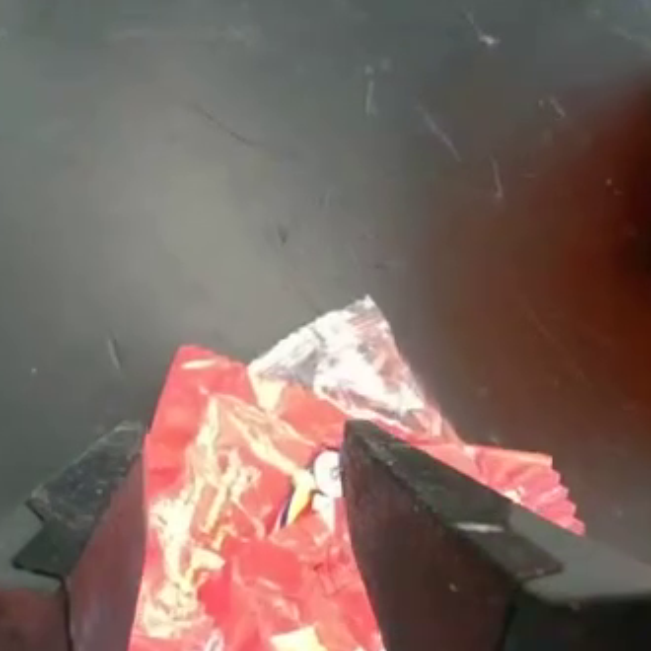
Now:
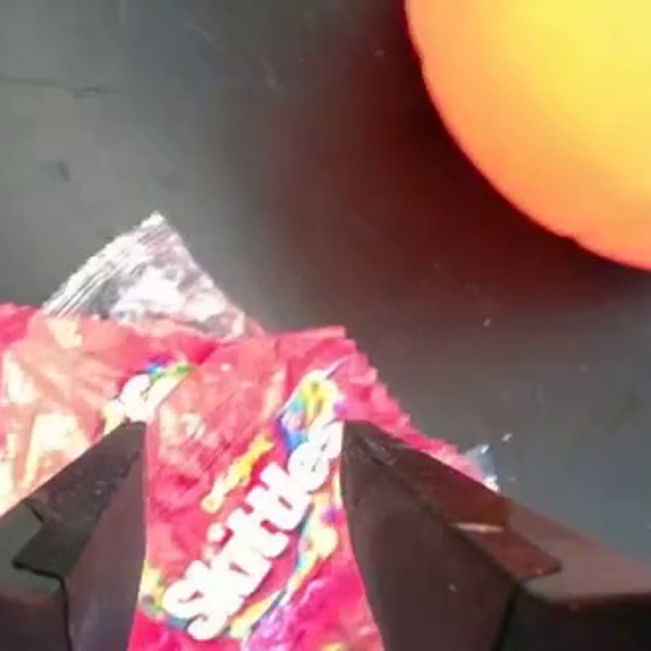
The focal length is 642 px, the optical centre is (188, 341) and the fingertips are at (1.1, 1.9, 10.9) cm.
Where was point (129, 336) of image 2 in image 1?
[327, 411]
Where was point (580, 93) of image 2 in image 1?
out of view
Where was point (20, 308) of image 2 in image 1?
[232, 363]
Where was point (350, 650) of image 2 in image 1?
out of view
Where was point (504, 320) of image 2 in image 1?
out of view
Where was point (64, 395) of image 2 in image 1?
[258, 454]
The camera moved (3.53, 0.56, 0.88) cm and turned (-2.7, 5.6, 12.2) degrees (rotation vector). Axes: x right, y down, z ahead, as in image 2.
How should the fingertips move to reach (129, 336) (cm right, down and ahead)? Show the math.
Same point in image 1: (327, 411)
Lens distortion: small
Without the rotation = (327, 411) rotated by (2.7, -5.6, -12.2) degrees = (271, 356)
Parallax in x = 271 − 129 = 142 px
Pixels from centre = 271 − 188 = 83 px
Depth = (focal length × move right − pixels from centre × move ahead) / parallax = (642 × 3.53 − 83 × 0.88) / 142 = (2266.26 − 73.04) / 142 = 2193.22 / 142 = 15.4 cm
Right of the camera = (x − centre x) × depth / focal length = (129 − 188) × 15.4 / 642 = -1.4 cm
Down from the camera = (y − centre y) × depth / focal length = (336 − 341) × 15.4 / 642 = -0.1 cm
From the fingertips = (right, down, depth) − fingertips = (-1.4, -0.1, 15.4) − (1.1, 1.9, 10.9) = (-2.5, -2.0, 4.5) cm
Between the fingers? no
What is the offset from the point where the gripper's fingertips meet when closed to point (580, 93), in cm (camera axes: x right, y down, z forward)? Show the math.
Same point in image 1: out of view, so can't triangulate
Depth ≈ 12.1 cm
Right of the camera = (x − centre x) × depth / focal length = (580 − 188) × 12.1 / 642 = 7.4 cm
Down from the camera = (y − centre y) × depth / focal length = (93 − 341) × 12.1 / 642 = -4.7 cm
From the fingertips = (right, down, depth) − fingertips = (7.4, -4.7, 12.1) − (1.1, 1.9, 10.9) = (6.3, -6.6, 1.2) cm
Between the fingers? no
